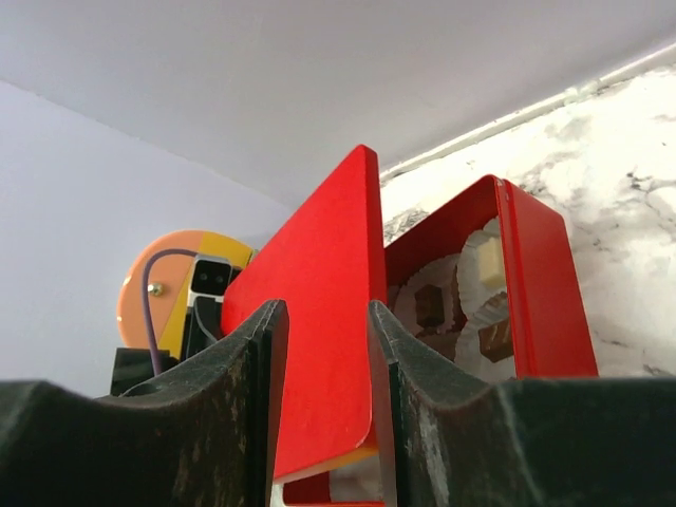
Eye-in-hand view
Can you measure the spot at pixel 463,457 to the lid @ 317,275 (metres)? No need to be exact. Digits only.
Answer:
0.23
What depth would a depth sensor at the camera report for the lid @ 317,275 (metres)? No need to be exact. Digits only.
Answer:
0.27
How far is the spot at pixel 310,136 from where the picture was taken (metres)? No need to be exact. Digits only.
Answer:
0.56
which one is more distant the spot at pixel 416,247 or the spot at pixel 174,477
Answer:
spot at pixel 416,247
